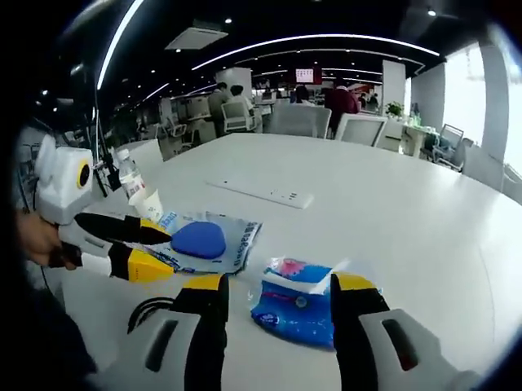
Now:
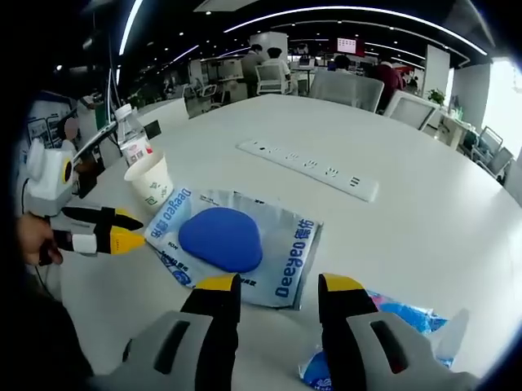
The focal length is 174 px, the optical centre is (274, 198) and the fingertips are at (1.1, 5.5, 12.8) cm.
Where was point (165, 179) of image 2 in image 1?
[158, 206]
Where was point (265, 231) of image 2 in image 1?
[227, 232]
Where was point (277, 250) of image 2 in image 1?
[234, 240]
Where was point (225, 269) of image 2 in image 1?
[203, 257]
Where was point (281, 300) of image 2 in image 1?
[236, 267]
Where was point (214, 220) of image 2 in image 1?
[194, 230]
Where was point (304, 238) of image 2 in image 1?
[250, 231]
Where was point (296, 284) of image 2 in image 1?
[244, 256]
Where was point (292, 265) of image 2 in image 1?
[242, 246]
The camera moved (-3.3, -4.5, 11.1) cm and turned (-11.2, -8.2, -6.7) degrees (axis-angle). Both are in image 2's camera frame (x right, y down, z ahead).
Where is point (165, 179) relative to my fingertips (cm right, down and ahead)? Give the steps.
Match in image 1: (158, 206)
Lens distortion: too large to triangulate
Estimated depth ≈ 21.8 cm
Right of the camera ≈ -16.0 cm
Down from the camera ≈ -2.8 cm
From the fingertips = (right, down, depth) - fingertips = (-16.0, -2.8, 21.8) - (1.1, 5.5, 12.8) = (-17.1, -8.3, 9.0) cm
Between the fingers? no
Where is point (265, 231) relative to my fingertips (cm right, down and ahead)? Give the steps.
Match in image 1: (227, 232)
Lens distortion: small
Without the rotation = (227, 232) rotated by (11.2, 8.2, 6.7) degrees = (252, 193)
Disparity in y = 193 - 231 = -38 px
Pixels from centre = 193 - 198 = -5 px
Depth = (focal length * move down - pixels from centre * move ahead) / disparity = (174 * (-4.5) - (-5) * 11.1) / (-38) = (-783 - (-55.5)) / (-38) = -727.5 / (-38) = 19.1 cm
Right of the camera = (x - centre x) * depth / focal length = (265 - 274) * 19.1 / 174 = -1.0 cm
Down from the camera = (y - centre y) * depth / focal length = (231 - 198) * 19.1 / 174 = 3.6 cm
From the fingertips = (right, down, depth) - fingertips = (-1.0, 3.6, 19.1) - (1.1, 5.5, 12.8) = (-2.1, -1.9, 6.3) cm
Between the fingers? no
